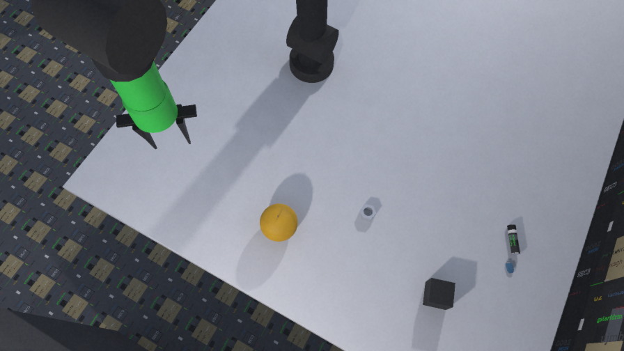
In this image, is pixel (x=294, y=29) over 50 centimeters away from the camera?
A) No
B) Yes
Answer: B)
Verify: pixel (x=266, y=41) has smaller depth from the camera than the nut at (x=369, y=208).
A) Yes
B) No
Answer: B)
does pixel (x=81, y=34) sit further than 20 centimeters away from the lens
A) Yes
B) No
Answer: A)
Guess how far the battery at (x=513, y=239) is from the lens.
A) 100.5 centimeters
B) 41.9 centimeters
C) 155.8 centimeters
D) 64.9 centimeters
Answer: A)
